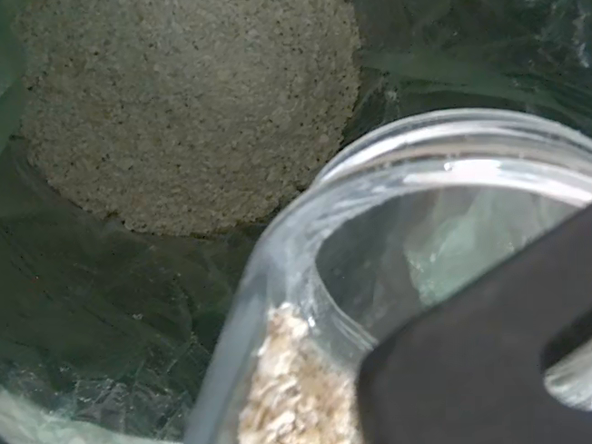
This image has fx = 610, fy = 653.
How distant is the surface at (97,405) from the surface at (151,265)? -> approximately 0.129 meters
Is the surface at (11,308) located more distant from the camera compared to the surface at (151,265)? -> no
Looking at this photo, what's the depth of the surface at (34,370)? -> approximately 0.182 meters
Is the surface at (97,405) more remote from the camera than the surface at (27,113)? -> no
